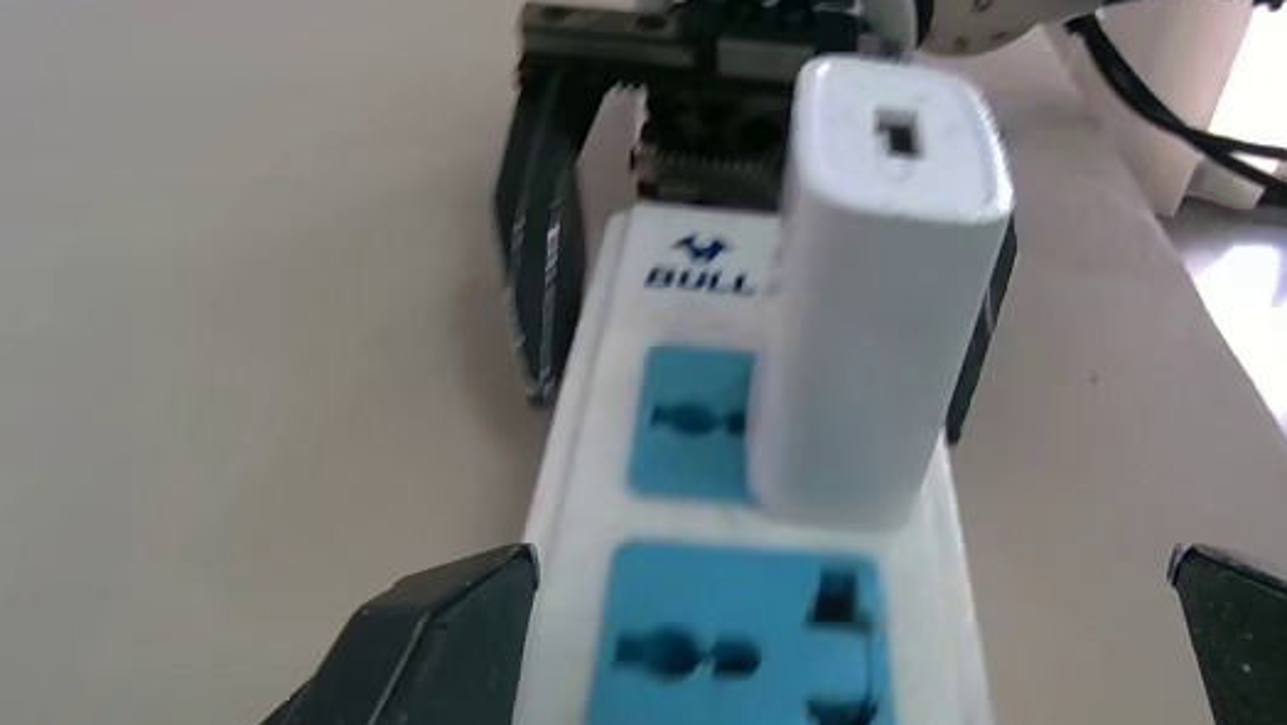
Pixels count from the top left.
How wide is the white charger near x=900, y=183, for grasping purposes?
Answer:
0.9 inches
Let me know the length of the white charger near x=900, y=183.
Answer:
2.3 inches
